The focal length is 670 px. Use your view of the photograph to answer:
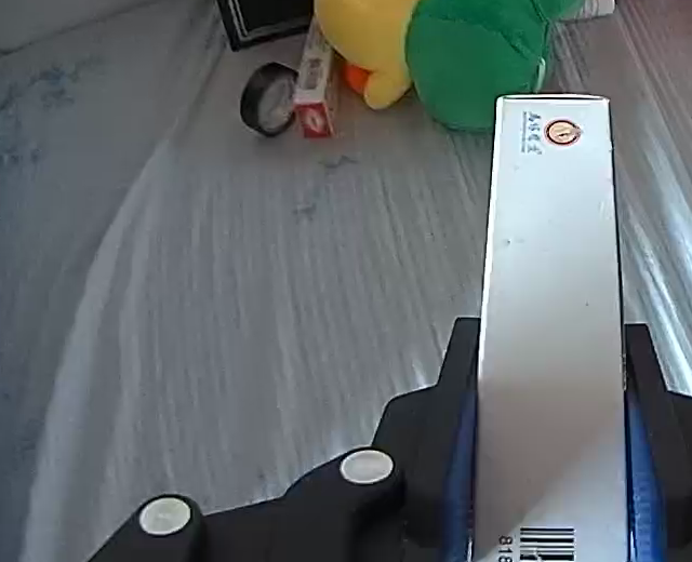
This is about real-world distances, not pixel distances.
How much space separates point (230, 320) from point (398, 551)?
38.1cm

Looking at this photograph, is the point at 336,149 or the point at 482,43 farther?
the point at 336,149

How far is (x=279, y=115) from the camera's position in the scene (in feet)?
1.70

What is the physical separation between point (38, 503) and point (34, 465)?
27 millimetres

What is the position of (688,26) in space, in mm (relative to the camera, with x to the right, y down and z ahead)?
(306, -232, 514)

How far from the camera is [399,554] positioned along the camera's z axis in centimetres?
7.7

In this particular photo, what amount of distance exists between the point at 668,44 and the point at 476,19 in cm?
20.9

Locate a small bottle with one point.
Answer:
(599, 1)

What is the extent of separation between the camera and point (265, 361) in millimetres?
430

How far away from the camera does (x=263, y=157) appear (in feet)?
1.69

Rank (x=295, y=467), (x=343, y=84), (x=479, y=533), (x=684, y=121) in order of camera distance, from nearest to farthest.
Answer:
(x=479, y=533)
(x=295, y=467)
(x=684, y=121)
(x=343, y=84)

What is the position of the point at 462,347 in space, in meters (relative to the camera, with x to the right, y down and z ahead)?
(0.019, 0.011, 0.108)

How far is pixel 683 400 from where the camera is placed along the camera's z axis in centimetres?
8.9

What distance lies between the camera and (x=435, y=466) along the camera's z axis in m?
0.09

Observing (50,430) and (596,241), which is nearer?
(596,241)

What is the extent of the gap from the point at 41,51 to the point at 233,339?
0.43 metres

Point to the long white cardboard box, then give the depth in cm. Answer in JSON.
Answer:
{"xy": [553, 415], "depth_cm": 9.7}

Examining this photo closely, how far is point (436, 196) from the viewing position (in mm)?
468

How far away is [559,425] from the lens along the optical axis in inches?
3.79

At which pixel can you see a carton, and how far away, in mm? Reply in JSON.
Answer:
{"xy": [315, 91], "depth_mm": 491}
